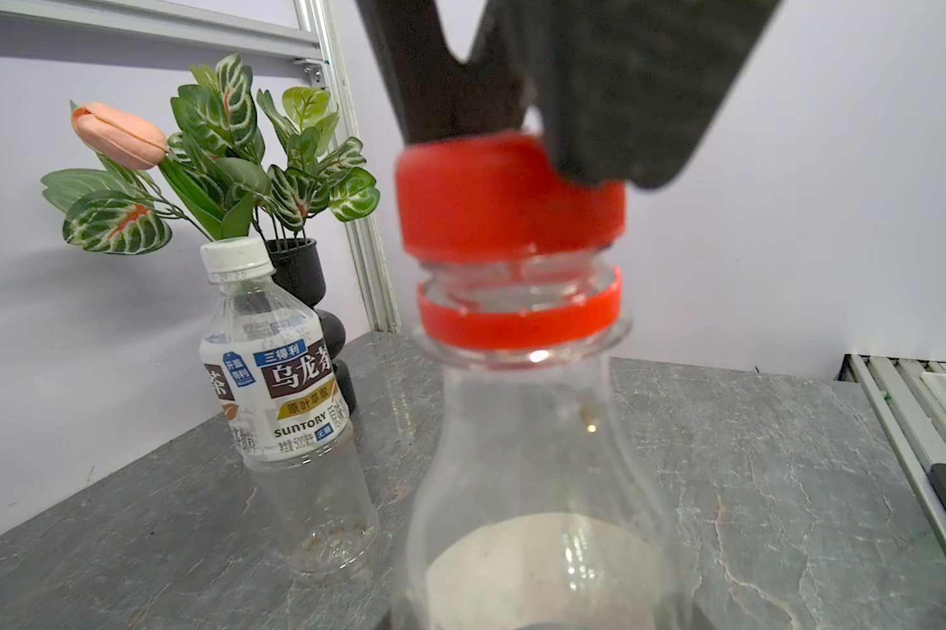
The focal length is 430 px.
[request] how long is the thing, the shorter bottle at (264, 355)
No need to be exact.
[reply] 0.22 meters
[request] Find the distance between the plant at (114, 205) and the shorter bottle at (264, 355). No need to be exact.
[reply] 0.27 meters
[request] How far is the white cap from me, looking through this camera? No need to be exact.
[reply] 0.23 meters
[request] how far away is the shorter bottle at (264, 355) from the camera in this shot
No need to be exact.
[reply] 0.23 meters
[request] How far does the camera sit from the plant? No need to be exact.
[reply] 0.36 meters
